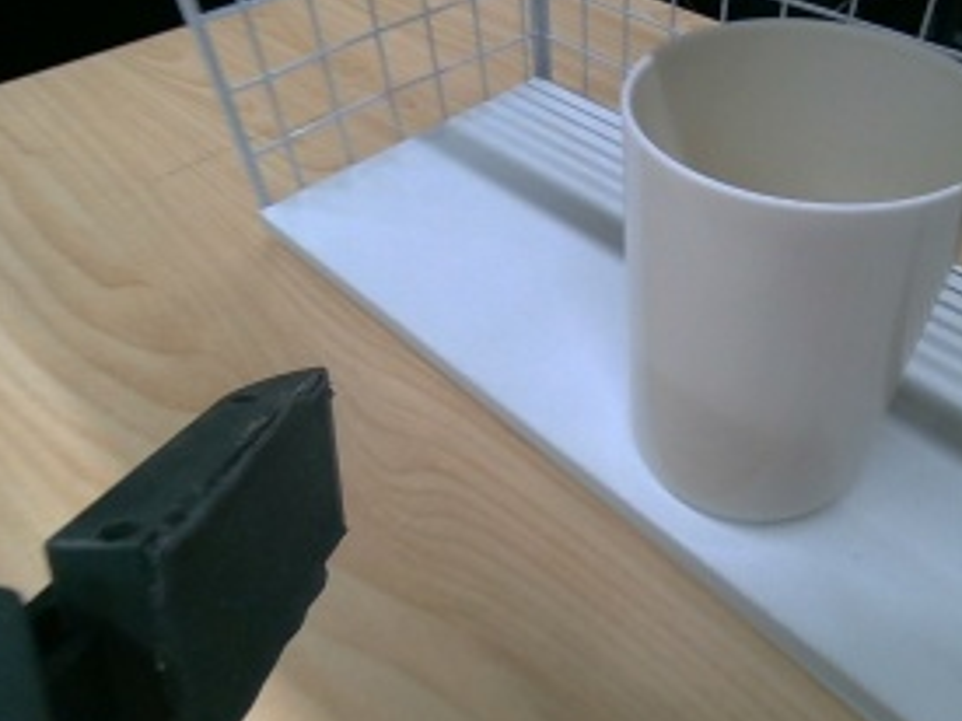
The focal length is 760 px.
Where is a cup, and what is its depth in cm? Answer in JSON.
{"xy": [795, 253], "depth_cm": 12.9}
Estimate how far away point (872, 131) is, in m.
0.173
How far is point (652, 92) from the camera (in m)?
0.159
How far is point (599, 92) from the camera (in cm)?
39.2
